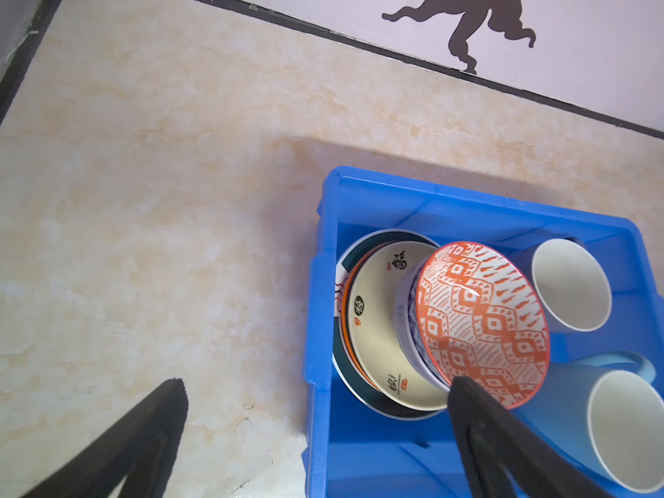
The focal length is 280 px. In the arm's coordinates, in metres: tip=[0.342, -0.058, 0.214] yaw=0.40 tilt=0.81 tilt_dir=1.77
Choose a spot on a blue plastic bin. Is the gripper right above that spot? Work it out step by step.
Blue plastic bin: at (370, 455)
Spot straight below the gripper: (270, 360)
Error right in the image ≈ 0.091 m
Error up in the image ≈ -0.077 m
Image right, in the arm's axes = (cos(yaw), sin(yaw)) = (cos(0.40), sin(0.40)) = (0.921, 0.389)
Image up, in the arm's axes = (-sin(yaw), cos(yaw)) = (-0.389, 0.921)
Move = error right × image right + error up × image up = 0.091 × (0.921, 0.389) + (-0.077) × (-0.389, 0.921) = (0.114, -0.036) m
New position = tip + move = (0.342, -0.058) + (0.114, -0.036) = (0.456, -0.094) m
Distance to move = √(0.114² + (-0.036)²) = 0.120 m
Lined up (within 0.02 m)? 0.120 ≥ 0.02, so no
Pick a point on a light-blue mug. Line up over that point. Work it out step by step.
Light-blue mug: at (599, 412)
Spot straight below the gripper: (270, 360)
Error right in the image ≈ 0.309 m
Error up in the image ≈ -0.047 m
Image right, in the arm's axes = (cos(yaw), sin(yaw)) = (cos(0.40), sin(0.40)) = (0.921, 0.389)
Image up, in the arm's axes = (-sin(yaw), cos(yaw)) = (-0.389, 0.921)
Move = error right × image right + error up × image up = 0.309 × (0.921, 0.389) + (-0.047) × (-0.389, 0.921) = (0.303, 0.077) m
New position = tip + move = (0.342, -0.058) + (0.303, 0.077) = (0.645, 0.019) m
Distance to move = √(0.303² + 0.077²) = 0.313 m
Lined up before the move (within 0.02 m)? 0.313 ≥ 0.02, so no
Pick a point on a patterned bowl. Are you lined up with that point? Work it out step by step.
Patterned bowl: at (475, 310)
Spot straight below the gripper: (270, 360)
Error right in the image ≈ 0.171 m
Error up in the image ≈ 0.039 m
Image right, in the arm's axes = (cos(yaw), sin(yaw)) = (cos(0.40), sin(0.40)) = (0.921, 0.389)
Image up, in the arm's axes = (-sin(yaw), cos(yaw)) = (-0.389, 0.921)
Move = error right × image right + error up × image up = 0.171 × (0.921, 0.389) + 0.039 × (-0.389, 0.921) = (0.142, 0.102) m
New position = tip + move = (0.342, -0.058) + (0.142, 0.102) = (0.484, 0.044) m
Distance to move = √(0.142² + 0.102²) = 0.175 m
Lined up (within 0.02 m)? 0.175 ≥ 0.02, so no
